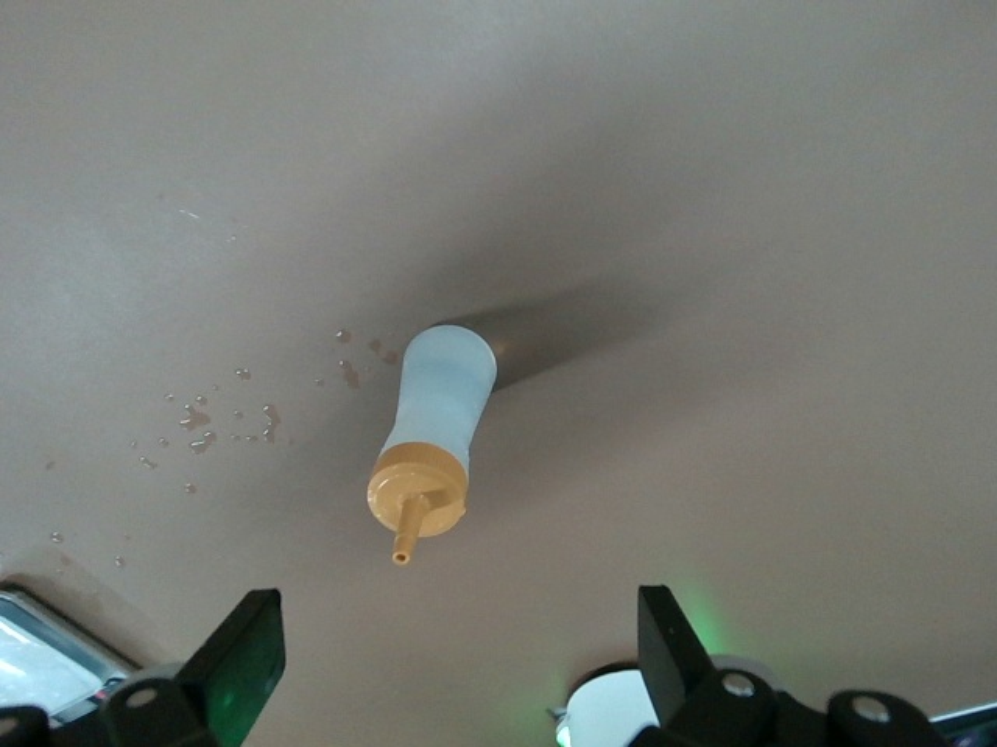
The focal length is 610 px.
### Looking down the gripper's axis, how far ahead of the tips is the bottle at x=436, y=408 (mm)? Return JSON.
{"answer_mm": 218}

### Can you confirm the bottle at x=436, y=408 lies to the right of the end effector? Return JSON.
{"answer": false}

